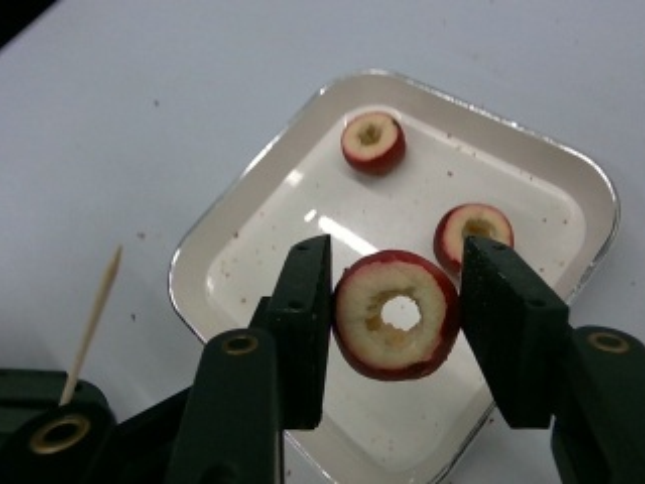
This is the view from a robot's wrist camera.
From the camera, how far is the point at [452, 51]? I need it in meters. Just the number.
0.228

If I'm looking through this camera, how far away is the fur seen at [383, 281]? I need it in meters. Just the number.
not in frame

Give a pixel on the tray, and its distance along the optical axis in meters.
[238, 214], 0.223m

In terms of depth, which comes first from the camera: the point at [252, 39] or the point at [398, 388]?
point at [398, 388]

